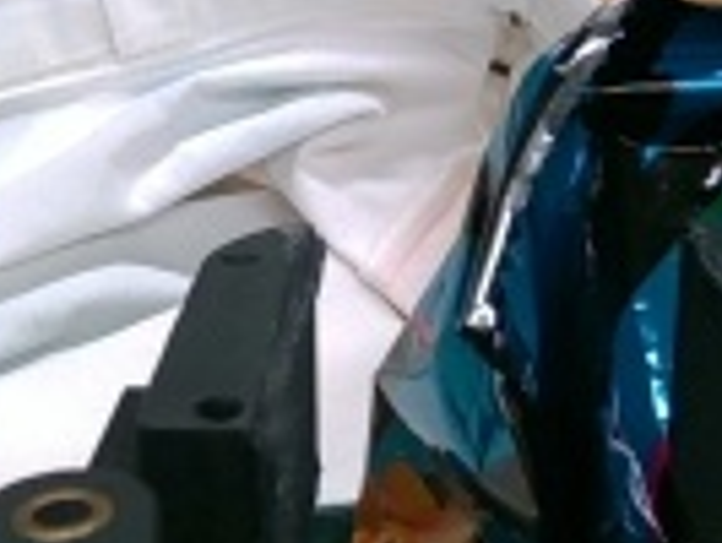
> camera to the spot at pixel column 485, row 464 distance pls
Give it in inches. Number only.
5.5
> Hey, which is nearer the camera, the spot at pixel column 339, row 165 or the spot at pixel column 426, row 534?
spot at pixel column 426, row 534
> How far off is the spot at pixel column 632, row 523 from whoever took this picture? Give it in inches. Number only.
4.6
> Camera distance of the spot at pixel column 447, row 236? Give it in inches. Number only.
14.7
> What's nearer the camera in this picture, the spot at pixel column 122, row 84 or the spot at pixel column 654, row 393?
spot at pixel column 654, row 393
